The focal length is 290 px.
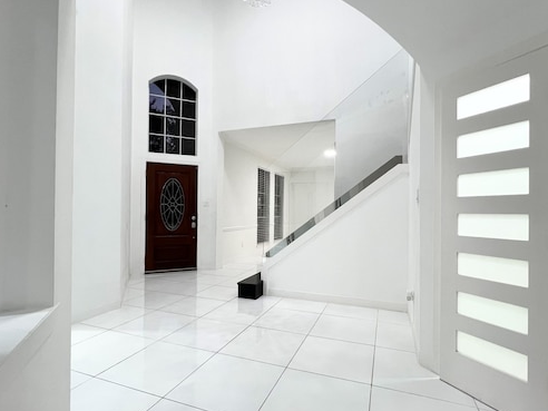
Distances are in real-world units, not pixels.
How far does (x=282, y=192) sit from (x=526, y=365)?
3.92m

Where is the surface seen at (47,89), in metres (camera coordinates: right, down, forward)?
(-0.92, -0.47, 1.21)

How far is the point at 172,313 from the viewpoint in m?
3.60

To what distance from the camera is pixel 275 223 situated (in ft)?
17.1

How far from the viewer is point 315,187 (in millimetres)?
4652

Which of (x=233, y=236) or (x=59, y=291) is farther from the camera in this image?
(x=233, y=236)

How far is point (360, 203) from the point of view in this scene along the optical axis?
3.91 metres

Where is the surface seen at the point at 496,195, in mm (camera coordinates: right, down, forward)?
(1470, -62, 1868)

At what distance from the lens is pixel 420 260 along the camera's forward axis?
235 cm

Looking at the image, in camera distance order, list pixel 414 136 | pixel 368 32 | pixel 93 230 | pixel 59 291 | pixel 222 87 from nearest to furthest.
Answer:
pixel 59 291 < pixel 414 136 < pixel 93 230 < pixel 368 32 < pixel 222 87

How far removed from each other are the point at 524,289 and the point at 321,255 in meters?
2.57

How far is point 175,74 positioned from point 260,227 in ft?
12.8

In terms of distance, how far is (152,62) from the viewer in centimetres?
627

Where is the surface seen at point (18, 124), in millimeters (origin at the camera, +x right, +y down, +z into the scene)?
(-1008, -319, 1176)

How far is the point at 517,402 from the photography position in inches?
66.7

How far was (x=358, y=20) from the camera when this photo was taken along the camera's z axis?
5.76 m

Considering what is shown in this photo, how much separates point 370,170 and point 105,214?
3890 millimetres

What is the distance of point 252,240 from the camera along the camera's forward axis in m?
8.36

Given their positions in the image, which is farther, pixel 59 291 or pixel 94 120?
pixel 94 120

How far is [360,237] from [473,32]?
8.28ft

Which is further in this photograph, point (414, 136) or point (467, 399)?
point (414, 136)

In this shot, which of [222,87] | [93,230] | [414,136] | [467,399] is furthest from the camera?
[222,87]

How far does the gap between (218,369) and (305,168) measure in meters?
3.42
